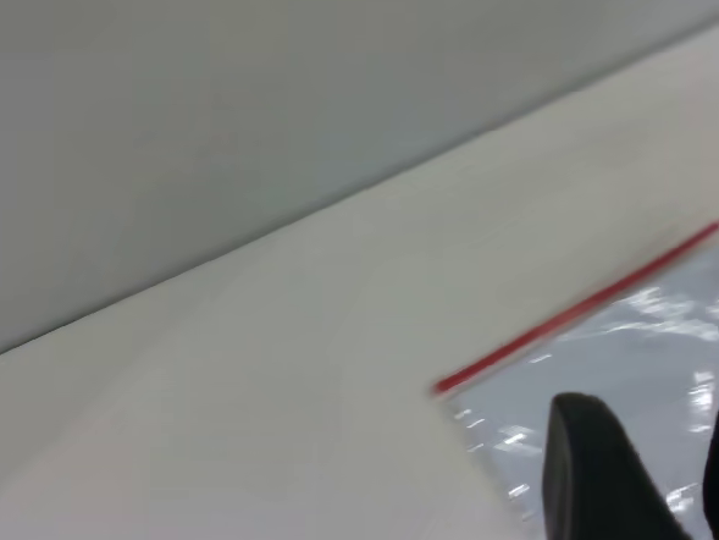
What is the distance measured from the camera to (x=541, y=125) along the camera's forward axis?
77.5 centimetres

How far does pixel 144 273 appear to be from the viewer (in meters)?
0.70

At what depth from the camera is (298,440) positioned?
65.6 cm

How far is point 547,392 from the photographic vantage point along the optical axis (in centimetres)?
64.3

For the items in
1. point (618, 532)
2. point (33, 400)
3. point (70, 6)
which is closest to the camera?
point (618, 532)

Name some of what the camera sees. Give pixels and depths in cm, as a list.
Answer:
- bag (621, 353): 65.3 cm
- zipper (579, 307): 67.9 cm

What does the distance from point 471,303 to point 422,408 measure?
11.0 centimetres

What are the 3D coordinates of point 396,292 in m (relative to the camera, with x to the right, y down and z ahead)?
(0.035, 0.022, 0.708)

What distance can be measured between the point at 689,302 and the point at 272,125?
1.307ft

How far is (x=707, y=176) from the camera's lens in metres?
0.74

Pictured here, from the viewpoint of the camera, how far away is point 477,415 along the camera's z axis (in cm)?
63.9

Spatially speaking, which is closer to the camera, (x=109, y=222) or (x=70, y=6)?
(x=70, y=6)

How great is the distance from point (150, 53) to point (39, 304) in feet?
0.99

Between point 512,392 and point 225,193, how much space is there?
0.30 m

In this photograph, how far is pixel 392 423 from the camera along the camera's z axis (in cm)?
65.8

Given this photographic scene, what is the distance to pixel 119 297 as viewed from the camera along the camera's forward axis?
0.73 metres

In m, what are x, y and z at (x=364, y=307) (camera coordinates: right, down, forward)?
(0.005, 0.035, 0.704)

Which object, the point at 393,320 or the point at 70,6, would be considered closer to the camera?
the point at 70,6
